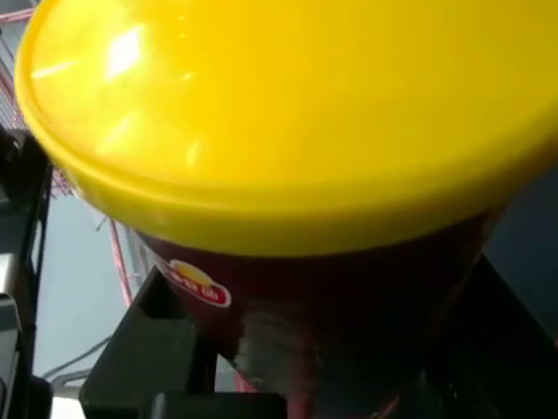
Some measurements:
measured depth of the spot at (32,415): 43 centimetres
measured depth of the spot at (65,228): 154 centimetres
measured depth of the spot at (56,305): 138 centimetres
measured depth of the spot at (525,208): 31 centimetres
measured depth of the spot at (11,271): 45 centimetres
